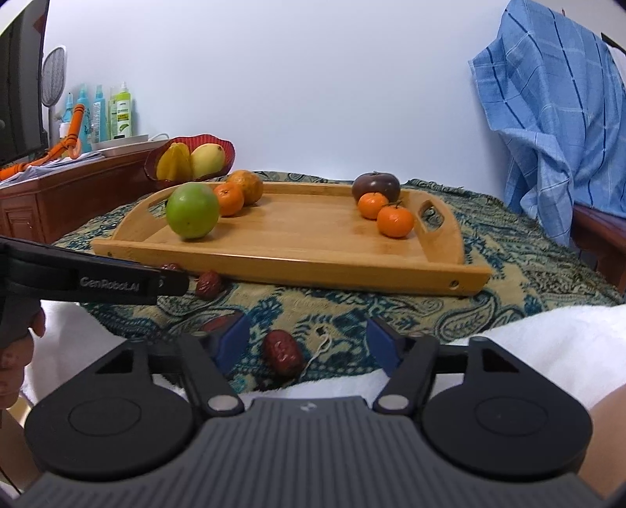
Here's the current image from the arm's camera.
1. Would you say the spot at pixel (x=119, y=202) sits under 130 cm away from the camera?
yes
2. camera distance: the spot at pixel (x=510, y=128) less than the spot at pixel (x=107, y=50)?
yes
3. Tell me which of the spot at pixel (x=325, y=154) and the spot at pixel (x=349, y=310) sits nearer to the lens. Reply in plain English.
The spot at pixel (x=349, y=310) is closest.
4. Report the depth value at the spot at pixel (x=242, y=110). Reply in plain English.
Around 76.3 cm.
5. How far does the camera sit from the spot at pixel (x=321, y=12)? Reply in plain English.
About 61.5 cm.
